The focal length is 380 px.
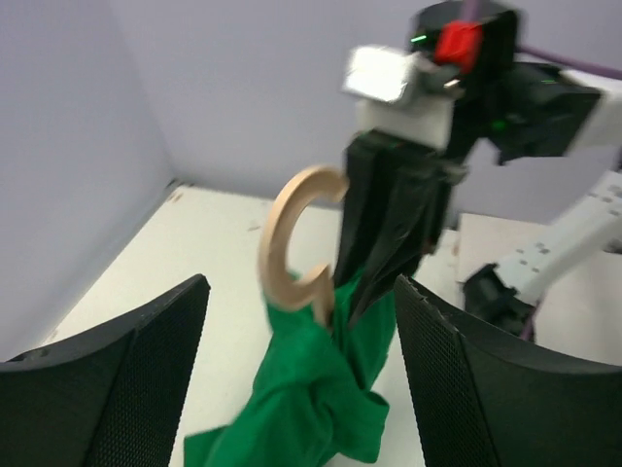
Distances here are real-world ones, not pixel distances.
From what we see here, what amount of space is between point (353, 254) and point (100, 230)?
2.418 ft

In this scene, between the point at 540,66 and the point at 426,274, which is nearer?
the point at 540,66

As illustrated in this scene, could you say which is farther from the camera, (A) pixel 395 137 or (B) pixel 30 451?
(A) pixel 395 137

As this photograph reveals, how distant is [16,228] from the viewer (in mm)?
638

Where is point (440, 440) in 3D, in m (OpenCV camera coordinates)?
(0.033, 0.055, 0.101)

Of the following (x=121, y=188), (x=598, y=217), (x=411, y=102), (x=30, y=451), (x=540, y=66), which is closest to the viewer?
(x=30, y=451)

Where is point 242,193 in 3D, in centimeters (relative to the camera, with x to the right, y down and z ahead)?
(-19.8, -11.5, 100.7)

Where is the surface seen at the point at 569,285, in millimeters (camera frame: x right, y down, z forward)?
(465, 91, 693)

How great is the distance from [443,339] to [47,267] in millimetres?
814

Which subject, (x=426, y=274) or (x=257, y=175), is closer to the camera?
(x=426, y=274)

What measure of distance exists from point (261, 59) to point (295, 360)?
0.668m

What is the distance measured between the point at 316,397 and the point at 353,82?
19.8cm

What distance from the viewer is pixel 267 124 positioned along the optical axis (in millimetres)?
836

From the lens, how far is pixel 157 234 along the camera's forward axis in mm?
863

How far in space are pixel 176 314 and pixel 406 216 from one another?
0.166m

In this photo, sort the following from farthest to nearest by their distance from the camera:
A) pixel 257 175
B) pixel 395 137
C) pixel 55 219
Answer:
pixel 257 175
pixel 55 219
pixel 395 137

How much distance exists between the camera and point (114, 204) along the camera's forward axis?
2.757 ft

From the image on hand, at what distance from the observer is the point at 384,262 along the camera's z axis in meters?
0.258

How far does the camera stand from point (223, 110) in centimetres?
84.7

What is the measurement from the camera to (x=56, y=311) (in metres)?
0.727

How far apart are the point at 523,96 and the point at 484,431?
11.40 inches

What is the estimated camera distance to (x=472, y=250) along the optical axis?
30.14 inches

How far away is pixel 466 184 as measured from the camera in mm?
791
